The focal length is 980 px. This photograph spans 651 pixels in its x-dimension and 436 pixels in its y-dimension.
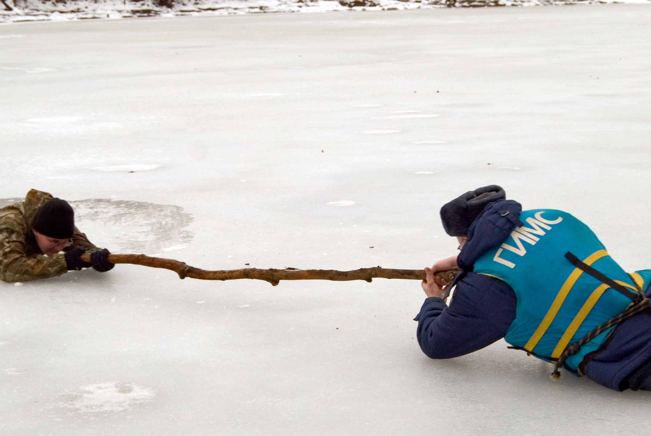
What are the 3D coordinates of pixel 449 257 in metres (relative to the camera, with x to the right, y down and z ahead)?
(0.42, 0.13, 3.28)

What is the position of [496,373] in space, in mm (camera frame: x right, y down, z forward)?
(505, 458, 2863)

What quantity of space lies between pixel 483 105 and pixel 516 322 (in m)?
5.99

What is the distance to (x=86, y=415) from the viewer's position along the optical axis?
262 centimetres

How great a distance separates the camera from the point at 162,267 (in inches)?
146

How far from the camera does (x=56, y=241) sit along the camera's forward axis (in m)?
3.86

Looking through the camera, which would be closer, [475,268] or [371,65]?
[475,268]

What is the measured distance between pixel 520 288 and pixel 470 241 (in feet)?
0.63

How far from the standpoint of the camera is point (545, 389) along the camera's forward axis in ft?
8.95

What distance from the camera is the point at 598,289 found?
258 centimetres

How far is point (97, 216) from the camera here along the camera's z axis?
4.84 meters

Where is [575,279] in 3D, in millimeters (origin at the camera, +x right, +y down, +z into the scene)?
(666, 165, 2590)

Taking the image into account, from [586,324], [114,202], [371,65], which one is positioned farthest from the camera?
[371,65]

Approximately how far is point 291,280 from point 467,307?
1206mm

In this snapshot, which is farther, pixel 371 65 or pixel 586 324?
pixel 371 65

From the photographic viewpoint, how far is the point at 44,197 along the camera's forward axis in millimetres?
4035

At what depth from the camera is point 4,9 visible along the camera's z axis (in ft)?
101

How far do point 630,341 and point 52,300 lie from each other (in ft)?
6.90

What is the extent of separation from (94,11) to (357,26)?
12.7m

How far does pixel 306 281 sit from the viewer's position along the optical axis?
3807mm

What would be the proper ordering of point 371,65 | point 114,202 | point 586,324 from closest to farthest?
point 586,324
point 114,202
point 371,65

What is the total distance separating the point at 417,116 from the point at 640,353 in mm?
5463
